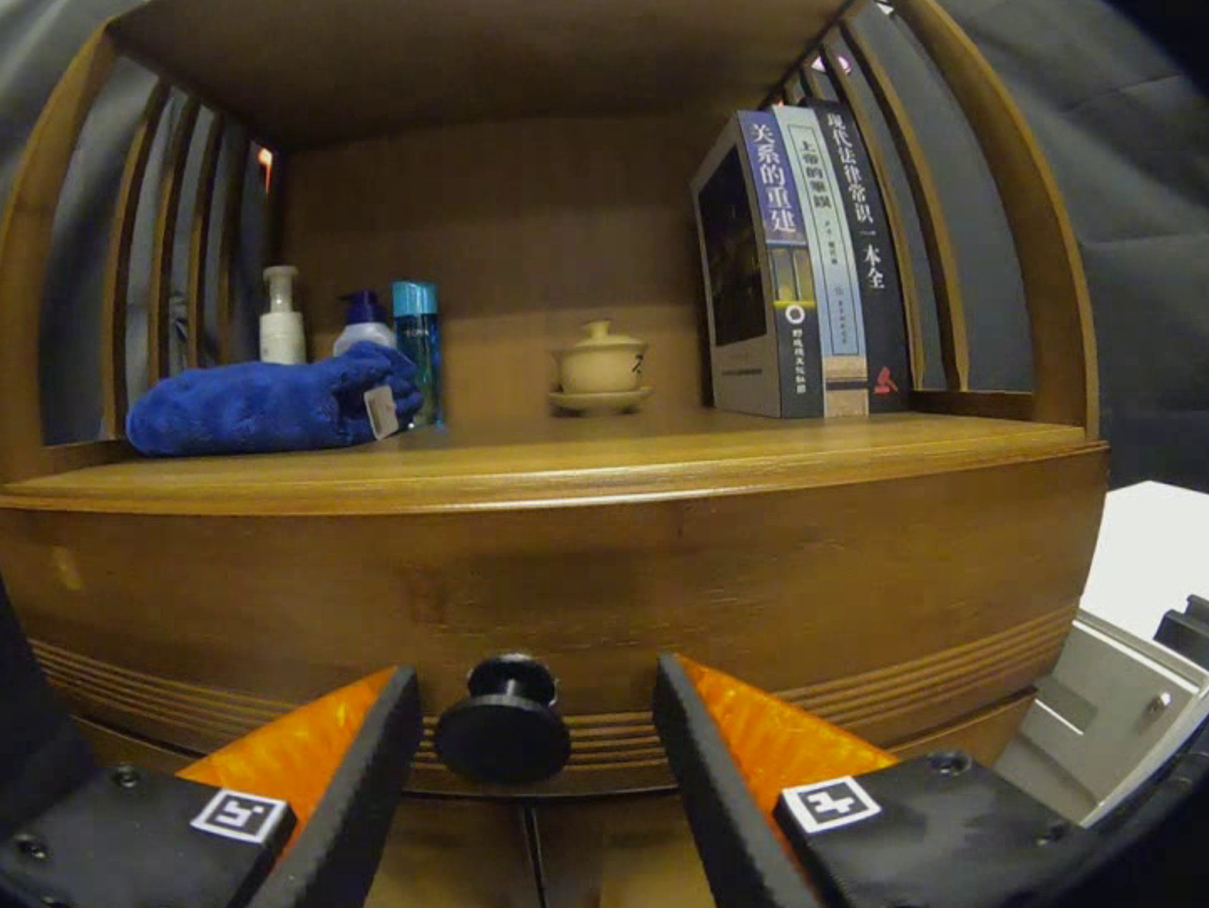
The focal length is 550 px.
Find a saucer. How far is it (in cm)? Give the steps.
Location: (593, 401)
Endpoints: (553, 403), (645, 397)
Apparent span = sqrt((645 - 553)^2 + (403 - 397)^2) = 92 px
Real span ≈ 8.1 cm
Distance from the camera = focal length * real span / apparent span = 550 * 8.1 / 92 = 48.4 cm
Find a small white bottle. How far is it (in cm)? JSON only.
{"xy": [280, 320], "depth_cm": 49.9}
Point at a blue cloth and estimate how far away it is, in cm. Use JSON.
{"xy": [235, 409], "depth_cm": 31.3}
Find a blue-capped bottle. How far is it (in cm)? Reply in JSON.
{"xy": [414, 304], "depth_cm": 48.7}
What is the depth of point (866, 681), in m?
0.174
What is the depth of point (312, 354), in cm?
57.1
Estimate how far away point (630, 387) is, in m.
0.480
